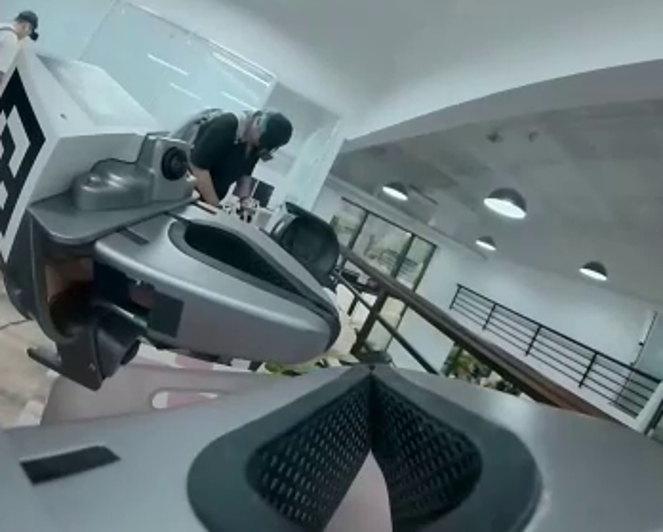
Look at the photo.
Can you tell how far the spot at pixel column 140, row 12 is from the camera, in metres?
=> The depth is 2.362 metres.
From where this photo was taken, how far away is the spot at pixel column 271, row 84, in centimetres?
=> The camera is 302.6 centimetres from the spot at pixel column 271, row 84.
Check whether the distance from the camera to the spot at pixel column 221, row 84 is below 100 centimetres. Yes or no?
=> No
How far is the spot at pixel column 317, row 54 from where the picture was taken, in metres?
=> Its depth is about 2.793 metres.
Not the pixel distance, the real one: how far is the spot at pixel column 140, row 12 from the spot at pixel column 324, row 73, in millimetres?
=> 2421 millimetres
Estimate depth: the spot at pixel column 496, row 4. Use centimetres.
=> The depth is 137.9 centimetres.
